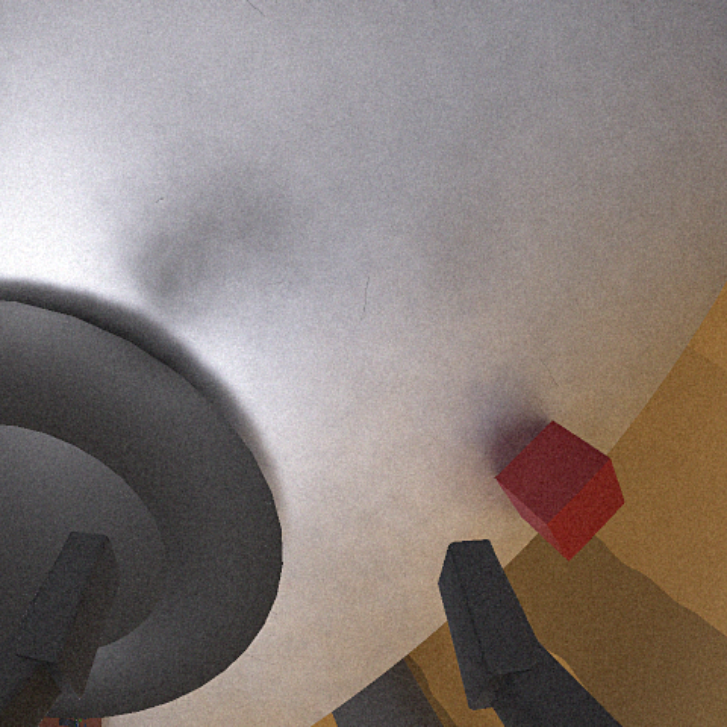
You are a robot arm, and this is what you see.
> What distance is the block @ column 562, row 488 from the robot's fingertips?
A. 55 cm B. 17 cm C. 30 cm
B. 17 cm
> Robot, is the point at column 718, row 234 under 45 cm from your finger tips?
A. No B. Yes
B. Yes
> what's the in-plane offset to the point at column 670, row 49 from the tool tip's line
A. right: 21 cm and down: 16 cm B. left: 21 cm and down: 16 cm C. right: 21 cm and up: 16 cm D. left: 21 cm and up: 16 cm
C. right: 21 cm and up: 16 cm
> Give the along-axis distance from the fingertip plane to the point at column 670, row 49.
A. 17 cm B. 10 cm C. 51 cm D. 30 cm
A. 17 cm
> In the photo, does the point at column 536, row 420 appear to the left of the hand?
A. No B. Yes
A. No
